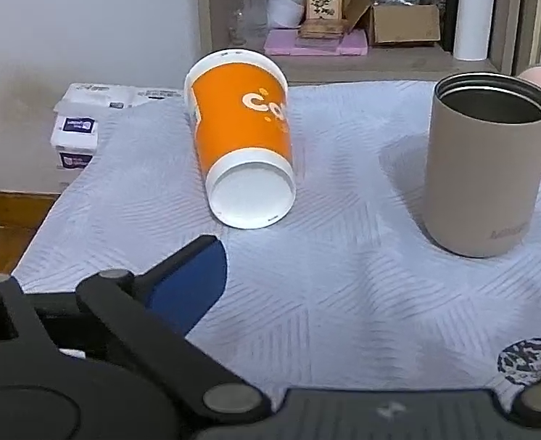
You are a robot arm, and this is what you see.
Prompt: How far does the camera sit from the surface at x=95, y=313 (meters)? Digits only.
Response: 0.091

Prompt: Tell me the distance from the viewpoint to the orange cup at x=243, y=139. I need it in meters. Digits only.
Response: 0.346

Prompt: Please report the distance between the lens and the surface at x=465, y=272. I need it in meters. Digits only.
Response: 0.315

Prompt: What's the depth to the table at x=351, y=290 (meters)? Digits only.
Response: 0.313

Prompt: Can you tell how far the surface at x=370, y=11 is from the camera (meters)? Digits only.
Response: 0.846

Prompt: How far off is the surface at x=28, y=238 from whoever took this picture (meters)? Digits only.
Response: 1.500

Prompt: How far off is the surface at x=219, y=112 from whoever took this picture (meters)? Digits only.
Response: 0.370

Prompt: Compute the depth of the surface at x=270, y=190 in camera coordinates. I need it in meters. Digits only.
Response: 0.351

